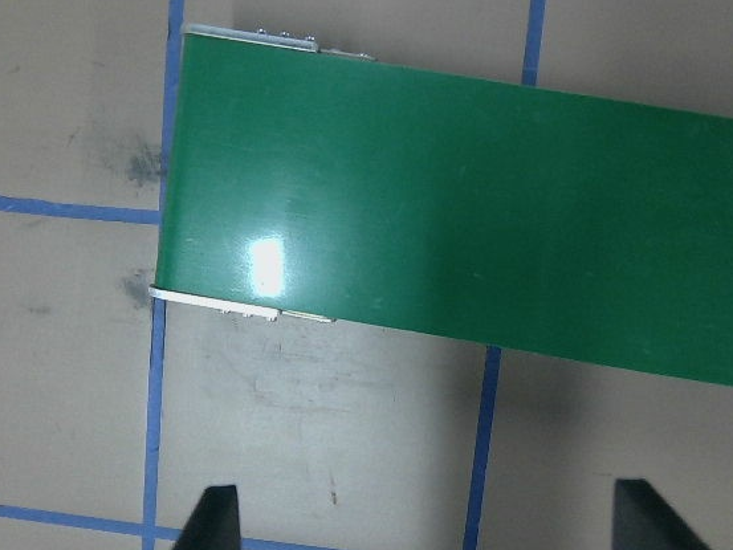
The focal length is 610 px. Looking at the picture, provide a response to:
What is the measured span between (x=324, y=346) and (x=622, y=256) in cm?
20.8

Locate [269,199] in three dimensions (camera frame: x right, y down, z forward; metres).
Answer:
(-0.057, -0.045, 0.363)

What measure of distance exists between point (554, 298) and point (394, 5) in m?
0.221

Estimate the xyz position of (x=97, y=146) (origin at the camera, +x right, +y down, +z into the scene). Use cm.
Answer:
(-19.0, -9.1, 43.6)

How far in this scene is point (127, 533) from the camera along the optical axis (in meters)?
0.469

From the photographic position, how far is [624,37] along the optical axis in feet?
1.314

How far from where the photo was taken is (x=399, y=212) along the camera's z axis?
35.9 centimetres

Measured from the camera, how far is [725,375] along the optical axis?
1.175 ft

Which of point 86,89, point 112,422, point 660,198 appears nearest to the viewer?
point 660,198

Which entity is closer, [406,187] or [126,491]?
[406,187]

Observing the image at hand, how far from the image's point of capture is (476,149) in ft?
1.156

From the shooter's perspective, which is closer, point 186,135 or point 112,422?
point 186,135

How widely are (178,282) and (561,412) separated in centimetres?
27.5

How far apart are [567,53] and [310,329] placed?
0.842 feet

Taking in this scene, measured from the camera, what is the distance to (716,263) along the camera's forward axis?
351 mm

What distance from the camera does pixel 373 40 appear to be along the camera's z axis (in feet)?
1.355

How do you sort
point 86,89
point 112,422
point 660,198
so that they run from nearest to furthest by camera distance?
point 660,198 → point 86,89 → point 112,422

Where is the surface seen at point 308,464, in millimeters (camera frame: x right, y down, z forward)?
(-43, 139, 452)

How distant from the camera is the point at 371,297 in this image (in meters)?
0.364

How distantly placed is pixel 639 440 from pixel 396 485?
0.176 m

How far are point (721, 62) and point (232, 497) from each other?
41.5cm

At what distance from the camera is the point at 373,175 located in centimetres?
35.8
